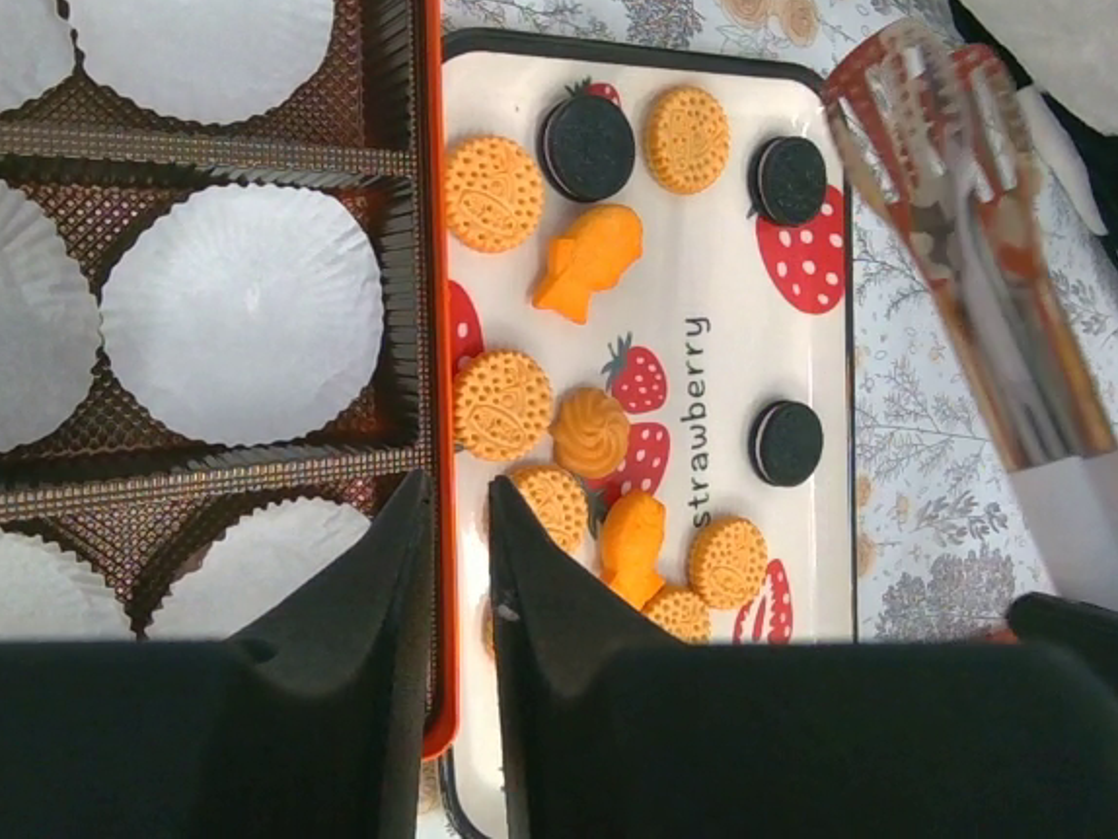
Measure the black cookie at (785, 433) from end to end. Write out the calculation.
Physical span ≈ 4.4 cm
Opposite edges: (785, 401), (785, 485)
Apparent span = 485 - 401 = 84 px
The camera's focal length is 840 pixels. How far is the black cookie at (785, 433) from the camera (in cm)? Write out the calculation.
Distance from the camera = focal length · physical span / apparent span = 840 · 4.4 / 84 = 44.0 cm
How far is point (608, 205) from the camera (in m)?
0.37
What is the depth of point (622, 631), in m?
0.08
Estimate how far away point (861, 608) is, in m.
0.50
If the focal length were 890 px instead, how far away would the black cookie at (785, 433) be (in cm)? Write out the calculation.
Distance from the camera = focal length · physical span / apparent span = 890 · 4.4 / 84 = 46.6 cm
